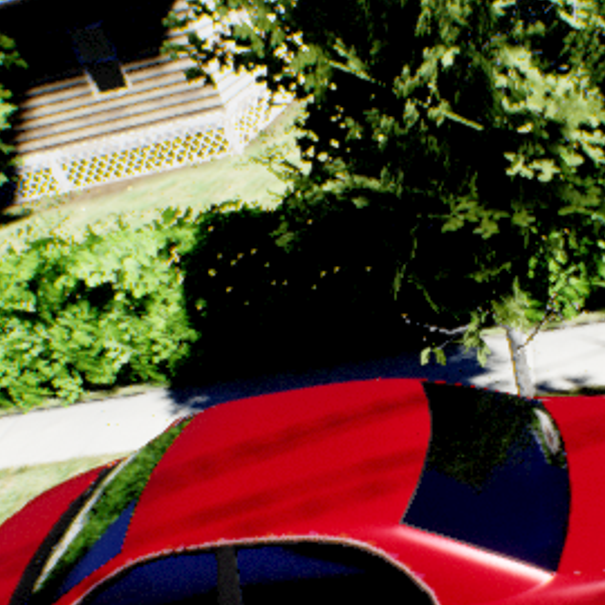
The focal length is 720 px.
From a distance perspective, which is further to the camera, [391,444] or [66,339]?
[66,339]

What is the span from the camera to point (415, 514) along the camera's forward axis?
11.3 feet

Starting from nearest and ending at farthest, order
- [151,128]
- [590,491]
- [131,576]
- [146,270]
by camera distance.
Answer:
[590,491] < [131,576] < [146,270] < [151,128]

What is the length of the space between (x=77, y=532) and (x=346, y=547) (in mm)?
2104

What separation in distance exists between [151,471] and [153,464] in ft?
0.31

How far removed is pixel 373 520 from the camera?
11.3 ft

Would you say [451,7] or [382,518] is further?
[451,7]

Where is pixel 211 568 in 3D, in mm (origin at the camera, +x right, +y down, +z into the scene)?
(-462, 1406, 3704)

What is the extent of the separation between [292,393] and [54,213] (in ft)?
52.7

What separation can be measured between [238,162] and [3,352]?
35.4 feet

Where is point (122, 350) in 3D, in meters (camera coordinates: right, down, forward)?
(-2.02, 0.64, 8.79)

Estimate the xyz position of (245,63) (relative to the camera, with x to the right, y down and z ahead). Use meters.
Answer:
(-0.25, -1.19, 4.06)

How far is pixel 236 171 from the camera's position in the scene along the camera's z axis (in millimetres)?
18093

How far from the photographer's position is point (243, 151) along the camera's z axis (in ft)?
64.7

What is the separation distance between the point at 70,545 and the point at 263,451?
57.8 inches

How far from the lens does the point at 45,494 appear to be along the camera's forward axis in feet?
19.0

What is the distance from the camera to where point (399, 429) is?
397cm

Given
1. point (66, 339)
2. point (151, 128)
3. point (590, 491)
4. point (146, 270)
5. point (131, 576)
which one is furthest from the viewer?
point (151, 128)

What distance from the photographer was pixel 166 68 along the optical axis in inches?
752

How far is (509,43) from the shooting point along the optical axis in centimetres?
411

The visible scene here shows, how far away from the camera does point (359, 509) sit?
3507mm

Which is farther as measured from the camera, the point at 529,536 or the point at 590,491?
the point at 590,491

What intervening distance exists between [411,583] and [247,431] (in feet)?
4.83
